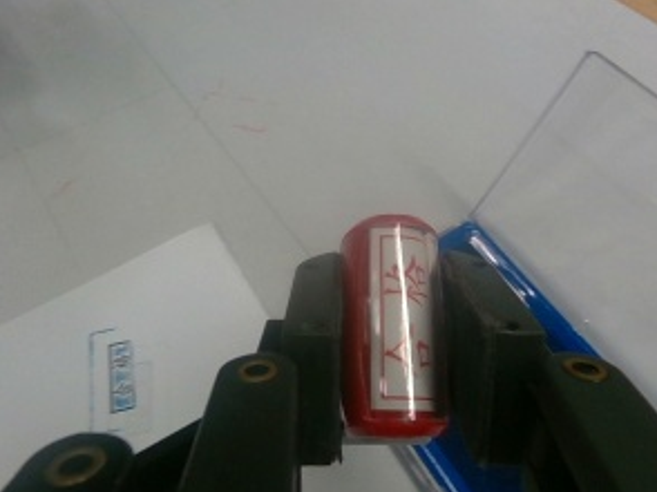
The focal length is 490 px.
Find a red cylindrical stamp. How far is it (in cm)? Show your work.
Location: (392, 354)
Endpoints: (394, 215), (394, 437)
Span in the image = 437 - 215 = 222 px
True span ≈ 4.3 cm
Depth = focal length * true span / span in the image = 490 * 4.3 / 222 = 9.5 cm
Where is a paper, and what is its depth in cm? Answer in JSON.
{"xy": [30, 385], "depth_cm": 19.3}
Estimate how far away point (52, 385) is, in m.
0.193
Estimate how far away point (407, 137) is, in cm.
26.9
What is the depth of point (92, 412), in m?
0.188
